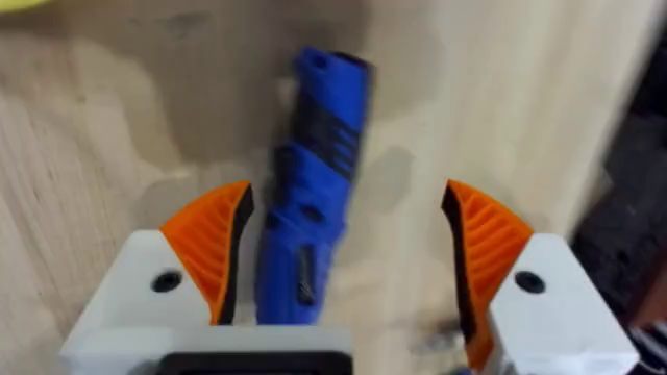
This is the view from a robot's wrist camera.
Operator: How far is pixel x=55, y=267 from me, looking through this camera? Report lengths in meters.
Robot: 0.218 m
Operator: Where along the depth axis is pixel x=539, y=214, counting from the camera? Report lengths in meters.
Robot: 0.380 m
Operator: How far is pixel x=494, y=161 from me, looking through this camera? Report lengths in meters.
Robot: 0.322 m
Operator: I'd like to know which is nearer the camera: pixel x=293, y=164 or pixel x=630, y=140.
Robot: pixel x=293, y=164
